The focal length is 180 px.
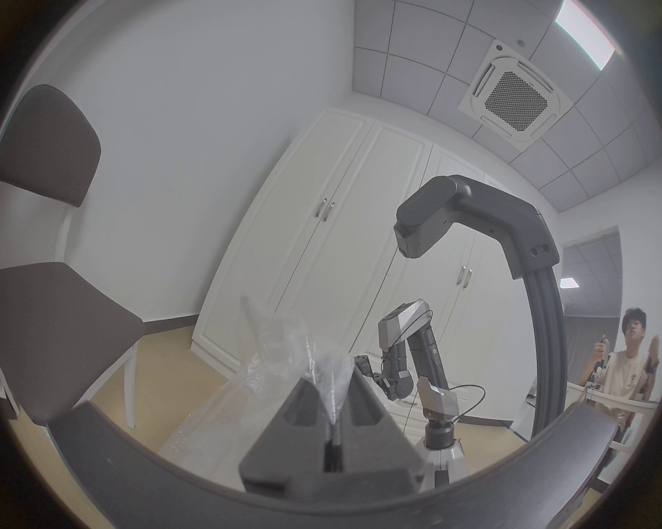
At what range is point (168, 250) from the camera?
69.6 centimetres

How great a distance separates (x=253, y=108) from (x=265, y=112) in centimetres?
11.3

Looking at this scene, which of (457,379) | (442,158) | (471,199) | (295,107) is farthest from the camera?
(295,107)

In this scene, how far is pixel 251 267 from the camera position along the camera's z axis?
33.73 inches

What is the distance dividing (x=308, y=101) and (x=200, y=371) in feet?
6.538

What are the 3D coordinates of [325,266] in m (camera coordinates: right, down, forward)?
(-0.023, 0.011, 0.836)

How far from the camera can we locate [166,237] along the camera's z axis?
66.0 centimetres

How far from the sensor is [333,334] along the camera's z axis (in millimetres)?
790

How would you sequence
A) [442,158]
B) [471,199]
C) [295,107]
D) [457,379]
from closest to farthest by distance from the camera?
[471,199], [457,379], [442,158], [295,107]

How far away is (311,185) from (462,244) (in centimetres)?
86.5

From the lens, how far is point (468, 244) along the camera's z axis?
2.637 feet

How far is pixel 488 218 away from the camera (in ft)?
0.544

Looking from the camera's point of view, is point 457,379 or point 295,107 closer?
point 457,379

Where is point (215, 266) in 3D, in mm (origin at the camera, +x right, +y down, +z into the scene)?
(-787, 13, 1093)

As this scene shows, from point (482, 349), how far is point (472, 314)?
214 millimetres

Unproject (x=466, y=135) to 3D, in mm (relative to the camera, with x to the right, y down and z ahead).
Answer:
(1208, -1142, 1103)

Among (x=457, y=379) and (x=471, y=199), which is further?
(x=457, y=379)

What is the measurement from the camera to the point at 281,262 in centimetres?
85.1

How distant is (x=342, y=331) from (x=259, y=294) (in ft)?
1.439

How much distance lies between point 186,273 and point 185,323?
0.391 meters

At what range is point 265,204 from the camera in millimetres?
901

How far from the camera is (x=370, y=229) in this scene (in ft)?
2.762

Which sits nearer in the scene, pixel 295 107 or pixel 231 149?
pixel 231 149
